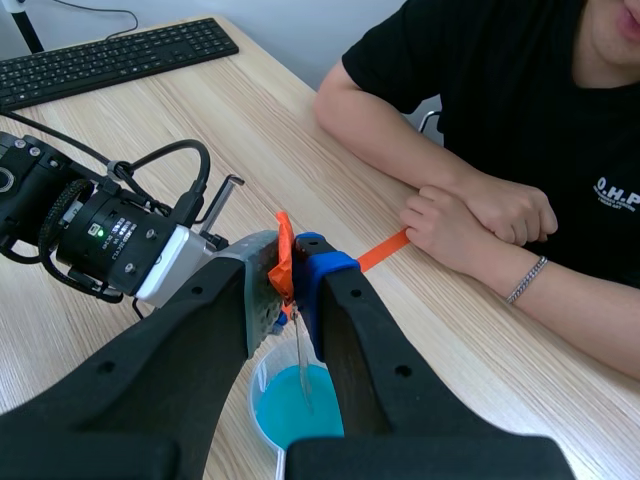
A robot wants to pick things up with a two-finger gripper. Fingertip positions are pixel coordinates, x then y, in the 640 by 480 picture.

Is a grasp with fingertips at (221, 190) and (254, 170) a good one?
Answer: No

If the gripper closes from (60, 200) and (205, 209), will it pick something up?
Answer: No

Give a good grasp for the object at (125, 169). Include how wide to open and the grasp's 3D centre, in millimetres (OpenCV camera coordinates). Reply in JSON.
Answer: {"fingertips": [[180, 166], [211, 150]], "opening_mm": 28, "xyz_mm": [-100, -61, 299]}

